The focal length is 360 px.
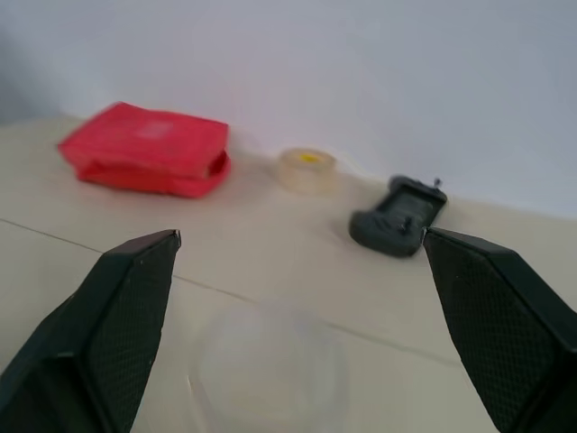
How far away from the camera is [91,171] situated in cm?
57.4

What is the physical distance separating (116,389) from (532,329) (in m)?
0.073

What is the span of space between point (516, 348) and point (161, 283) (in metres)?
0.076

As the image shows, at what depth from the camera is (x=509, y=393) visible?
2.58 inches

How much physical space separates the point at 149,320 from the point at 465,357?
0.071 meters

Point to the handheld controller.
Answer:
(398, 219)

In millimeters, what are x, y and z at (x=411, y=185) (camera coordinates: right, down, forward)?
(228, -51, 628)

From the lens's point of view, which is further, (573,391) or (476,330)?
(476,330)

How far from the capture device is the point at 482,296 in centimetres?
7.2

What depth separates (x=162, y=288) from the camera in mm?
87

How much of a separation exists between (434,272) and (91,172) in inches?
23.54

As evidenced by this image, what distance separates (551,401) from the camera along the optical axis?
58mm

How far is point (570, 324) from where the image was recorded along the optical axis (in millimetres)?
58

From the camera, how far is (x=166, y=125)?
26.97 inches

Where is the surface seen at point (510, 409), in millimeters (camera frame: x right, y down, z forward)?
(43, 37, 65)

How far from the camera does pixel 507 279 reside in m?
0.066
